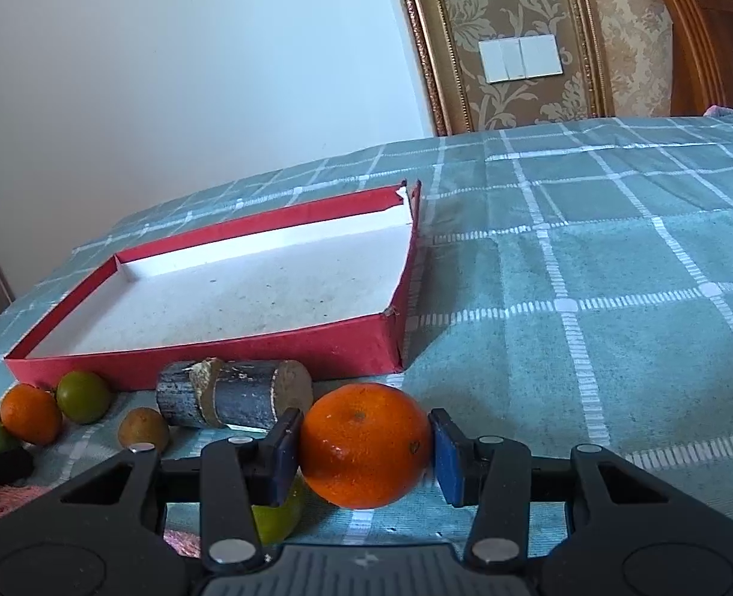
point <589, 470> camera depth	3.0 inches
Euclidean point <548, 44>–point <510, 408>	34.2 inches
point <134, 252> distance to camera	16.3 inches
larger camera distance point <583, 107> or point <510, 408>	Point <583, 107>
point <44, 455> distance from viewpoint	8.4 inches
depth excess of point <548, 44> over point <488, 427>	23.2 inches
